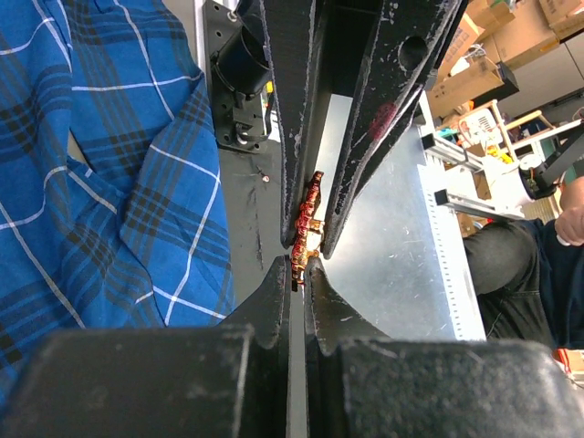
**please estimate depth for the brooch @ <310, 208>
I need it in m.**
0.133 m

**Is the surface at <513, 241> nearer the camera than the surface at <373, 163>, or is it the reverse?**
The surface at <373, 163>

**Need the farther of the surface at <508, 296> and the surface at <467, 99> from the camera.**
The surface at <467, 99>

